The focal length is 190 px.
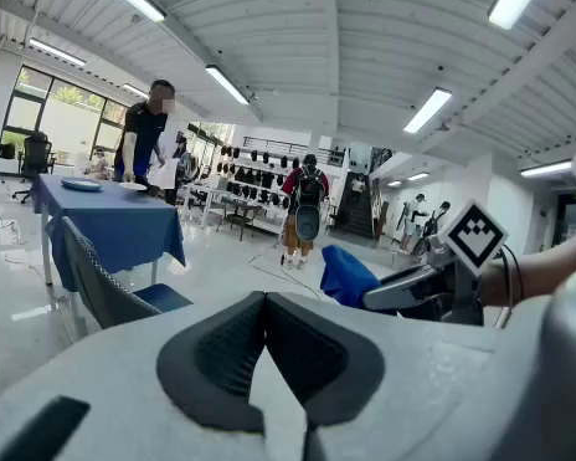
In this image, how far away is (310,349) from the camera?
8.0 centimetres

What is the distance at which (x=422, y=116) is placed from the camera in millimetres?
2123

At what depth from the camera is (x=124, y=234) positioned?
678 millimetres

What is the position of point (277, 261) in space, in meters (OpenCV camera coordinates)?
(-0.157, 0.479, 2.888)

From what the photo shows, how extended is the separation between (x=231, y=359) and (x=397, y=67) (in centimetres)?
307.4

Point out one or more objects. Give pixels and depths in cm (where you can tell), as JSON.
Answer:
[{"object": "table", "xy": [121, 219], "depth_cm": 63.5}, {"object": "cloth", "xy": [349, 276], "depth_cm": 24.6}, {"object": "chair", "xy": [108, 288]}]

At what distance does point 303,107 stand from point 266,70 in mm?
1220

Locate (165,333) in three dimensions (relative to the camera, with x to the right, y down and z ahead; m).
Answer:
(-0.047, 0.043, 0.062)

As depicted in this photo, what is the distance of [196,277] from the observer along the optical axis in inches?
69.36

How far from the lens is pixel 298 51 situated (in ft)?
6.11

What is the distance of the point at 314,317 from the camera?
84mm

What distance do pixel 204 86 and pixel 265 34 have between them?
2303mm

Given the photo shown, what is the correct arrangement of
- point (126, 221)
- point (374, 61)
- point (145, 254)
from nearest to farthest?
point (126, 221)
point (145, 254)
point (374, 61)

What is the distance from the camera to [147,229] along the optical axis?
79.8 cm

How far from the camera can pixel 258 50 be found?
192.4cm

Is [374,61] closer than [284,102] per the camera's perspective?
Yes

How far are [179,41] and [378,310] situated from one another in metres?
3.34

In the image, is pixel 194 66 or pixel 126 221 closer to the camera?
pixel 126 221
